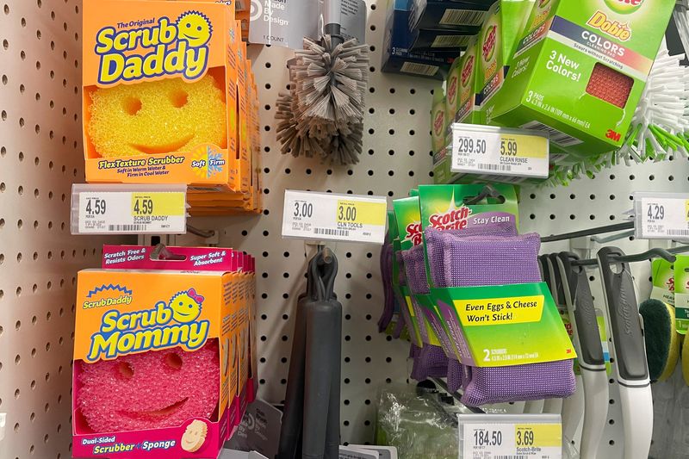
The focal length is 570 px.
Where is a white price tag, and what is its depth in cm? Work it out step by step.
Position in the image: (132, 212)
Edge pixels: (78, 212), (185, 212)
Span in the image = 185 - 78 = 107 px
True span ~ 7.5 cm
Depth = focal length * true span / span in the image = 570 * 7.5 / 107 = 40.0 cm
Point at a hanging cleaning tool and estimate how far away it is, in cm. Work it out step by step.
Position in the image: (586, 353)
Edge pixels: (571, 253), (595, 458)
Span in the image = sqrt((595 - 571)**2 + (458 - 253)**2) = 206 px
True span ~ 17.6 cm
Depth = focal length * true span / span in the image = 570 * 17.6 / 206 = 48.7 cm
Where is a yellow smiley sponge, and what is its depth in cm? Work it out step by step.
Position in the image: (158, 118)
Edge pixels: (89, 123), (225, 111)
Span in the image = sqrt((225 - 89)**2 + (123 - 111)**2) = 137 px
True span ~ 10.1 cm
Depth = focal length * true span / span in the image = 570 * 10.1 / 137 = 42.0 cm
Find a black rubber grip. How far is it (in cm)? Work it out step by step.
Position in the image: (623, 316)
Edge pixels: (610, 247), (636, 380)
Span in the image = sqrt((636 - 610)**2 + (380 - 247)**2) = 136 px
True span ~ 10.8 cm
Depth = focal length * true span / span in the image = 570 * 10.8 / 136 = 45.3 cm
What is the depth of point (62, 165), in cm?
48.2
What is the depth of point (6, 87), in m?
0.409
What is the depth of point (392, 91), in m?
0.633
